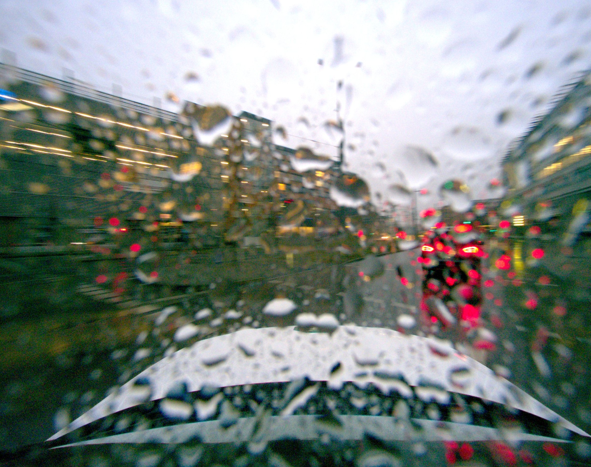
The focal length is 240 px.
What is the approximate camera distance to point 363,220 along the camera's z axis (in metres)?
78.3

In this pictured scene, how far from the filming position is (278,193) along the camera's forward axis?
63.6m

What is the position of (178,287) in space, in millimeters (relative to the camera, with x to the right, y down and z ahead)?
(-3506, 1625, 7590)

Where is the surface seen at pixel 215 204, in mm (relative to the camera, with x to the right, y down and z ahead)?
(-15509, -5546, 48664)

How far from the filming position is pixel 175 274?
9.02m

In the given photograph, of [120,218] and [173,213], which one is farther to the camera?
[120,218]

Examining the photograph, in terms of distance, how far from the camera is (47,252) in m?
34.8

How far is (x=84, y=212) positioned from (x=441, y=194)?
45444mm

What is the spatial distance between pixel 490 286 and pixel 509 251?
71.0 meters

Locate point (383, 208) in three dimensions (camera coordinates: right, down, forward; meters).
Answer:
(8.50, -2.33, 22.71)

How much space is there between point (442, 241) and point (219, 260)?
24.0ft

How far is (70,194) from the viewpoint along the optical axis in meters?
35.8

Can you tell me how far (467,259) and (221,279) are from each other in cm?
784

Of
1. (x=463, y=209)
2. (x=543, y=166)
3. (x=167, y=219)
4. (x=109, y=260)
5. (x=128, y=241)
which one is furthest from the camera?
(x=543, y=166)

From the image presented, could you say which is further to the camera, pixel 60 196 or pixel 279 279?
pixel 60 196

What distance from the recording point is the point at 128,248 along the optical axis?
40.3 meters

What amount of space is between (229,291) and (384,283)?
487cm

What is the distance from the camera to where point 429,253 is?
7931 millimetres

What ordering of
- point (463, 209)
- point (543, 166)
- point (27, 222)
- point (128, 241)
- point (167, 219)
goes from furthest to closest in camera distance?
point (543, 166), point (128, 241), point (27, 222), point (167, 219), point (463, 209)

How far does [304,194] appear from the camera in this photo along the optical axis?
70152 mm

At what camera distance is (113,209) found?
3867cm

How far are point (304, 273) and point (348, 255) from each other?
6575 millimetres

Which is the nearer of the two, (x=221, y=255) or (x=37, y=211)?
(x=221, y=255)
